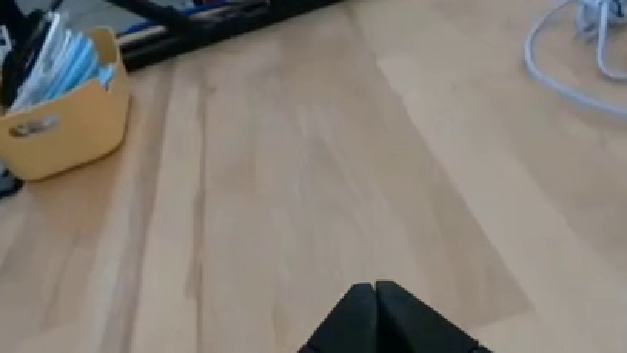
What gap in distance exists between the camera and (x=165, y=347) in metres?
0.305

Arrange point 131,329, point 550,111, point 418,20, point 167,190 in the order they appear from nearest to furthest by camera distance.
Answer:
point 131,329 < point 550,111 < point 167,190 < point 418,20

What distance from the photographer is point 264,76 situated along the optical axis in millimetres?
590

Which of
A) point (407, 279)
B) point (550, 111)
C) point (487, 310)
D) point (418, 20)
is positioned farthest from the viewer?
point (418, 20)

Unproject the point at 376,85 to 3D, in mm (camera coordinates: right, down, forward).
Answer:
(62, -88, 496)

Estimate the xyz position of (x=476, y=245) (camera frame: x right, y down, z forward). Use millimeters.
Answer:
(100, 43, 301)

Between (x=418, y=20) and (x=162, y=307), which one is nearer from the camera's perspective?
(x=162, y=307)

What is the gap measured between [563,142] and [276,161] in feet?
0.747

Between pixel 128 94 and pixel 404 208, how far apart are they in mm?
434

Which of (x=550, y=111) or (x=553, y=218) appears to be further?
(x=550, y=111)

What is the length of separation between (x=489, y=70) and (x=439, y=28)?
12.2 centimetres

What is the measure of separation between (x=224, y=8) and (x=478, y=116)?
0.495 metres

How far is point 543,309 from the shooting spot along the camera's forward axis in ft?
0.834

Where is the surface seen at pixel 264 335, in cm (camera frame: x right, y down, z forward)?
(-2.9, 9.5, 29.1)

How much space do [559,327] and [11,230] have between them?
1.545ft

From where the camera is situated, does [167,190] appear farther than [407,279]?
Yes

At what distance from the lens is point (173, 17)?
2.287 feet

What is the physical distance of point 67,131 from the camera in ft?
1.586

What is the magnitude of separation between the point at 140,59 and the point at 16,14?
0.521 feet

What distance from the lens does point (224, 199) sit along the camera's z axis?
1.360 ft

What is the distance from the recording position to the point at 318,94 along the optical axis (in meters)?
0.515

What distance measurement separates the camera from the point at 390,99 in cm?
46.9

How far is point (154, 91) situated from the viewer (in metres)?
0.646
